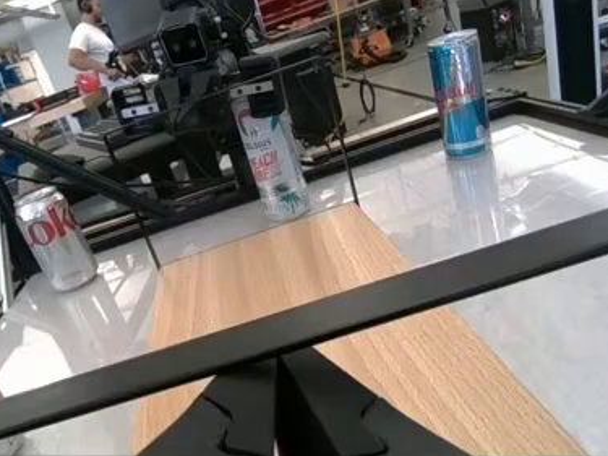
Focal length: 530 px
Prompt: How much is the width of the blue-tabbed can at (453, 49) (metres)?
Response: 0.051

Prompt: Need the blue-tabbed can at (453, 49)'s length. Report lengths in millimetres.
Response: 142

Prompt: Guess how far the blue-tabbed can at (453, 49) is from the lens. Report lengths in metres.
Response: 0.583

